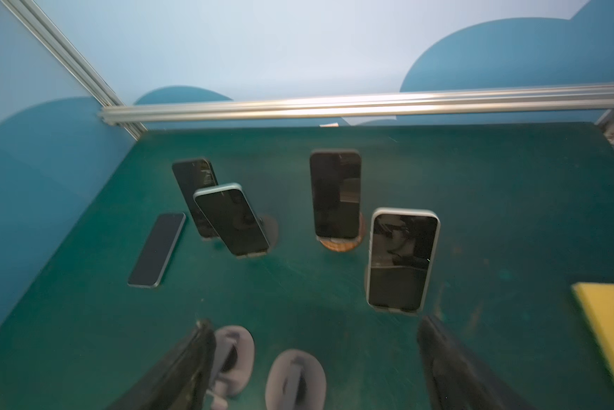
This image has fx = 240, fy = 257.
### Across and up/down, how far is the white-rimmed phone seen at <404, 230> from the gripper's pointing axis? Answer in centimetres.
right by 10.7, down by 6.8

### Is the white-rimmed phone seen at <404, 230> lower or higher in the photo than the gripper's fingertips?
higher

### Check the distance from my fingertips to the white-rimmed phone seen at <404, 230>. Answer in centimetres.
20.4

